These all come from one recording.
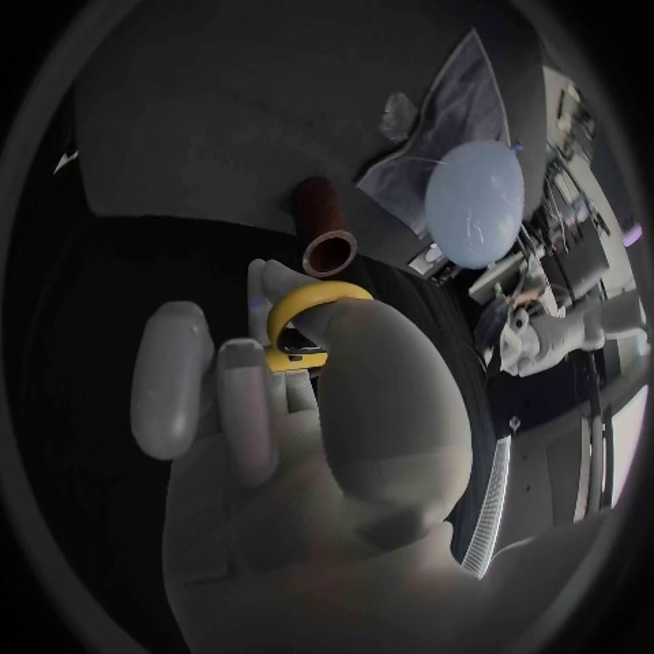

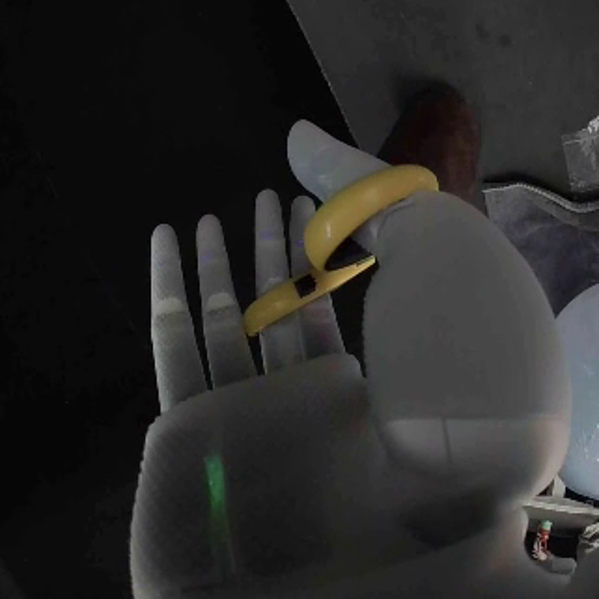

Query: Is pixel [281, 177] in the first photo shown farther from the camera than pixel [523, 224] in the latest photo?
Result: yes
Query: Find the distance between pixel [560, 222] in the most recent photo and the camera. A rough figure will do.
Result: 155 mm
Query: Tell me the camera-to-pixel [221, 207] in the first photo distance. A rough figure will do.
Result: 256 mm
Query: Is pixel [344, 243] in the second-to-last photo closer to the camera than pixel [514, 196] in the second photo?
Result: no
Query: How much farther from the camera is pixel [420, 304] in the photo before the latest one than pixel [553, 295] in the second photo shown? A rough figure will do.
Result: 1239 mm
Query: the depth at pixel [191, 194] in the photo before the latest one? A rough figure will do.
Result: 214 mm
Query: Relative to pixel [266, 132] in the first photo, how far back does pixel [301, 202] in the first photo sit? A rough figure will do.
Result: 68 mm
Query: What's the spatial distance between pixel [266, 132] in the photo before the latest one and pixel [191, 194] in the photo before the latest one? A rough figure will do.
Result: 138 mm
